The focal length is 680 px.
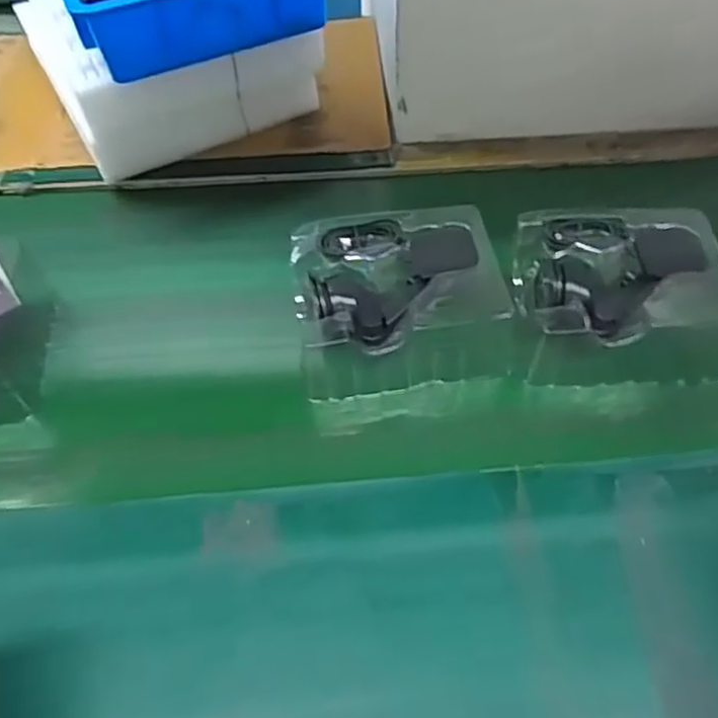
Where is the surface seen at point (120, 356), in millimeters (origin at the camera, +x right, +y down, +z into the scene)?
(-261, -5, 768)

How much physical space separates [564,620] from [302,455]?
410 millimetres

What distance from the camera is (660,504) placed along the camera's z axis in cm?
56.6

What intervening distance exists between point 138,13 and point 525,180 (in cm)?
50.5

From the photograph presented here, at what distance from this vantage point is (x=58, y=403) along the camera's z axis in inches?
28.97

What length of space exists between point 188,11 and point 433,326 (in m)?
0.404

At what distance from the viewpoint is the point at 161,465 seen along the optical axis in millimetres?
814

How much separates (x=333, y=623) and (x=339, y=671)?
0.037 meters

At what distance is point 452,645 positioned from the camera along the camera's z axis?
1.893ft

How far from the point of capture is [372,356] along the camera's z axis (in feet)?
2.044

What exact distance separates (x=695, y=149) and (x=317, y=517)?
67.9cm

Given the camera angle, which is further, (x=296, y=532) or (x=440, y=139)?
(x=440, y=139)

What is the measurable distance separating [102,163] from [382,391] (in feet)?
1.438

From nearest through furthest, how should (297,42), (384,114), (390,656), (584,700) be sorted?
(584,700), (390,656), (297,42), (384,114)

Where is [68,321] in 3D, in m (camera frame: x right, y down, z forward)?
(-0.301, -0.042, 0.727)

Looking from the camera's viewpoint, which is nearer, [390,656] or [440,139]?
[390,656]

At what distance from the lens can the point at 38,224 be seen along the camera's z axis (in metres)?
0.724

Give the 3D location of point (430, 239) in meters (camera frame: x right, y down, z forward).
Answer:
(0.072, -0.118, 0.650)

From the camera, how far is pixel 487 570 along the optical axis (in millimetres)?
578

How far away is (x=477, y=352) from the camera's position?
639 mm

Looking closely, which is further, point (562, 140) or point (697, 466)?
point (562, 140)

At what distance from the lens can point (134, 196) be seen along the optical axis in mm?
814

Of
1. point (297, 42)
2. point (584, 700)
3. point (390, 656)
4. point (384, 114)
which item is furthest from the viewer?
point (384, 114)
